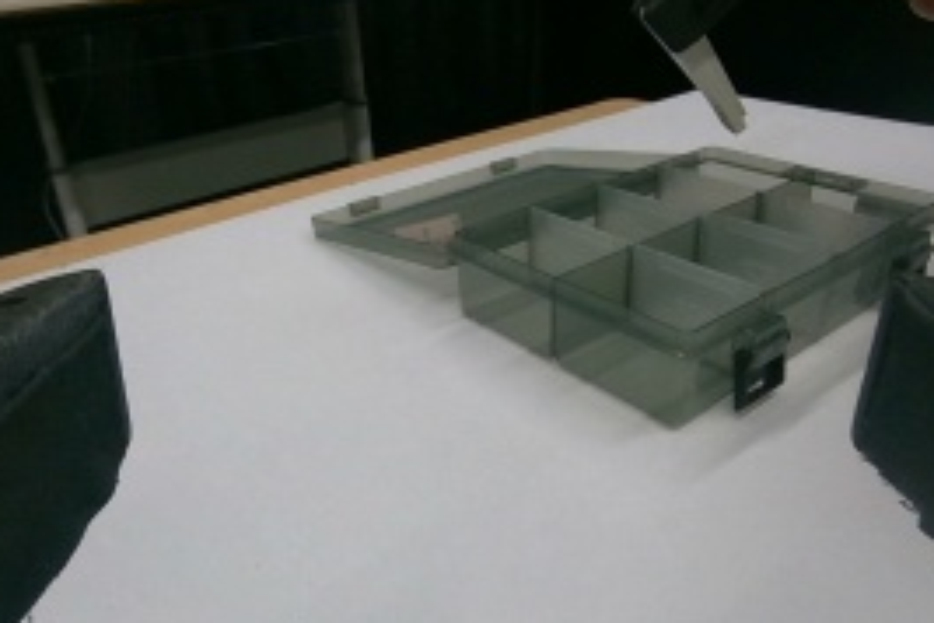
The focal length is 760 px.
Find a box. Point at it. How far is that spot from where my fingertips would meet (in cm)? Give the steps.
Where the fingertips would meet: pixel (505, 342), depth ≈ 11.2 cm
Box: pixel (673, 267), depth ≈ 30.8 cm
Ahead = object depth − fingertip depth = 30.8 − 11.2 = 19.6 cm
Right of the fingertips ≈ 8.6 cm
Down from the fingertips ≈ -2.7 cm
Straight-line distance = √(ahead² + right² + down²) = √(19.6² + 8.6² + (-2.7)²) = 21.6 cm
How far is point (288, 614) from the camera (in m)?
0.211
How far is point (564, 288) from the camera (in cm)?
29.6
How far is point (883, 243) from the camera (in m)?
0.322
